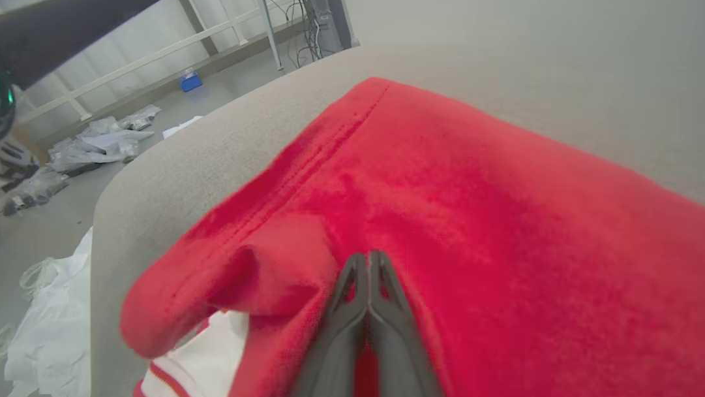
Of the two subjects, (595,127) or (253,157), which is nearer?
(595,127)

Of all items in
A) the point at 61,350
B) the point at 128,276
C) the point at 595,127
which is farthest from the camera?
the point at 61,350

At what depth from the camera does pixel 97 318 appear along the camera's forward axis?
8.68 inches

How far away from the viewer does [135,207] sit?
1.112 feet

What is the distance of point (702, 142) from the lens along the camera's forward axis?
0.542 ft

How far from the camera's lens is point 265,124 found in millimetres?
403

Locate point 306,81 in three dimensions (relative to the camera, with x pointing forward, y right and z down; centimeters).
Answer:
(51.1, -7.0, -17.5)

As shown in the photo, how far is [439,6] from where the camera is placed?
0.777m

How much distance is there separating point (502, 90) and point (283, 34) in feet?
6.455

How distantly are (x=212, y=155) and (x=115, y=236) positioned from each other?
12.9 centimetres

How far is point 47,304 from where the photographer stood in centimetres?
60.4

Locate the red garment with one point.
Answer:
(532, 233)

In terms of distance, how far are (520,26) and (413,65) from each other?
36.6 centimetres

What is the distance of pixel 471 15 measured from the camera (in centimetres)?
71.9

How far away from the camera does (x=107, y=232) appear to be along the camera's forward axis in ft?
1.043

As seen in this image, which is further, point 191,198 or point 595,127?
point 191,198

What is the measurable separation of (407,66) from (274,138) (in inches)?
7.61

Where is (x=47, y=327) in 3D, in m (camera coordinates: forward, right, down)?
(0.565, -0.560, 0.234)
